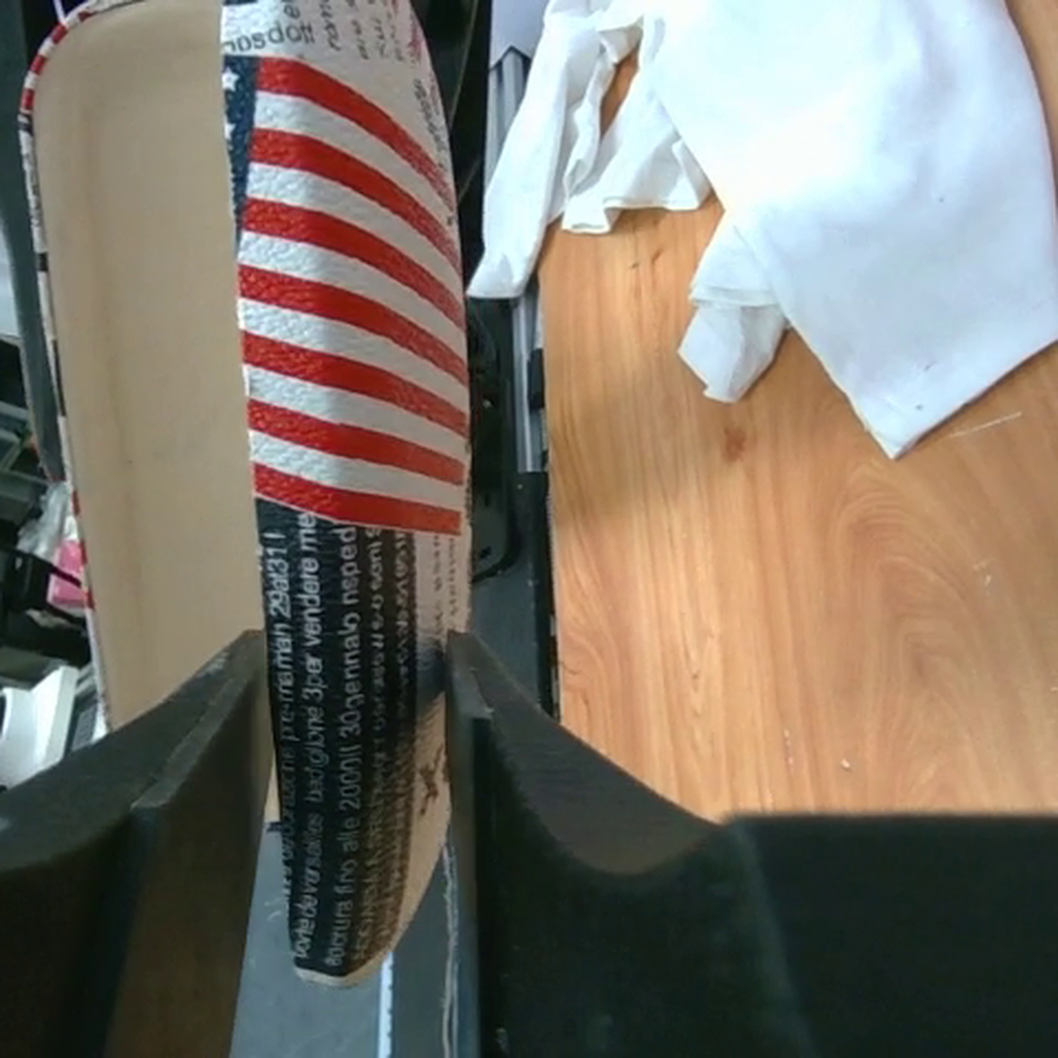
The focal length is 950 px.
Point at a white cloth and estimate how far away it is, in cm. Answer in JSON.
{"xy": [849, 109], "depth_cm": 37.6}
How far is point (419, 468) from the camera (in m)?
0.123
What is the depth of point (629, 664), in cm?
42.1
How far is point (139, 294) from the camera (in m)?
0.170
